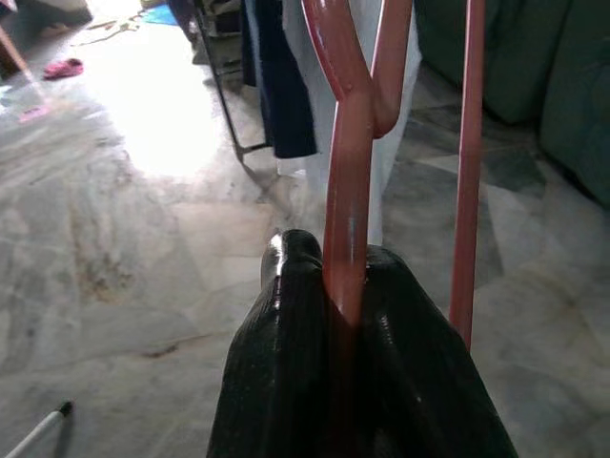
What distance separates the spot at [9, 204] from the camera, in centimeters? About 126.2 centimetres.
Please give distance of the spot at [172, 219] from the spot at [9, 204]. Give it in centimeters. Estimated: 61.2 centimetres.
Distance between the spot at [91, 231] and the spot at [19, 319] please
Give it in centimeters. 29.2 centimetres or so.
Of the spot at [19, 319] and the spot at [115, 211], which is a longer way from the camera? The more distant is the spot at [115, 211].
